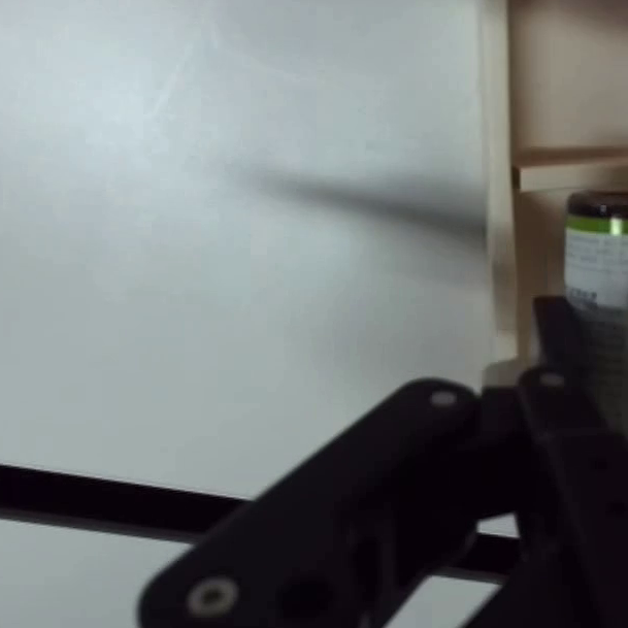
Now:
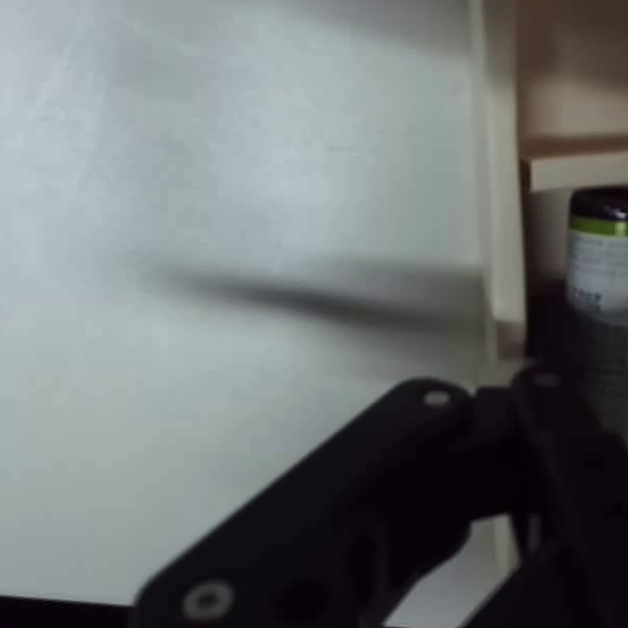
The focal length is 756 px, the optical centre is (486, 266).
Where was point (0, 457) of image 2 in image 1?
[111, 375]
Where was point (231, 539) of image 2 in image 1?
on the gripper
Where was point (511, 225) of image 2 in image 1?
[504, 212]
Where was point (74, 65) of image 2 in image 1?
[181, 80]
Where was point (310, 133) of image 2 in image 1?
[354, 136]
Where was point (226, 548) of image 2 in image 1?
on the gripper
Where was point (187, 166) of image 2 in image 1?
[260, 158]
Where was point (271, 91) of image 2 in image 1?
[326, 103]
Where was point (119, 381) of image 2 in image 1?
[202, 320]
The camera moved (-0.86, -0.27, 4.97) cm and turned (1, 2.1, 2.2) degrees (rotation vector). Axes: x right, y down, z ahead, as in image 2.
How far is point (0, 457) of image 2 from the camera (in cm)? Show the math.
In image 1: (111, 375)
Lens distortion: small
With the camera's turn undone = (111, 375) rotated by (-1, -2.1, -2.2) degrees = (80, 406)
Parallax in x = 80 - 0 = 80 px
Pixels from centre = 80 - 486 = -406 px
Depth = (focal length × move right - pixels from centre × move ahead) / parallax = (756 × (-0.86) - (-406) × 4.97) / 80 = (-650.16 - (-2017.82)) / 80 = 1367.66 / 80 = 17.1 cm
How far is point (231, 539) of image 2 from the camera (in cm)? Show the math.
In image 1: it moves with the camera, so can't triangulate
Estimated depth ≈ 8.9 cm
